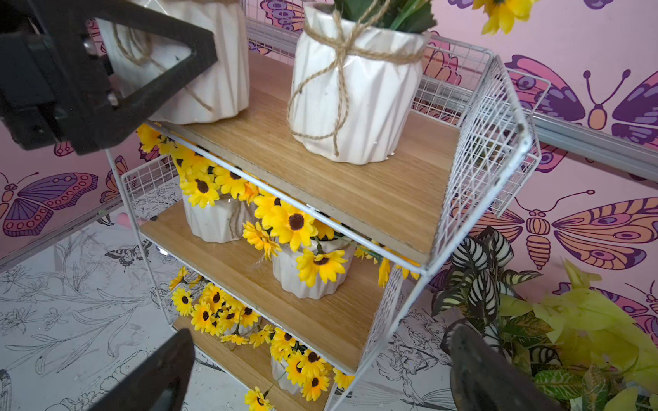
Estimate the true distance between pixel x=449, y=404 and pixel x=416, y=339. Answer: 10.6 centimeters
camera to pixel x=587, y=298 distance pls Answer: 37.1 centimeters
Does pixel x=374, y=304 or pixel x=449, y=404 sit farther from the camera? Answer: pixel x=449, y=404
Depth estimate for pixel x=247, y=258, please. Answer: 30.5 centimeters
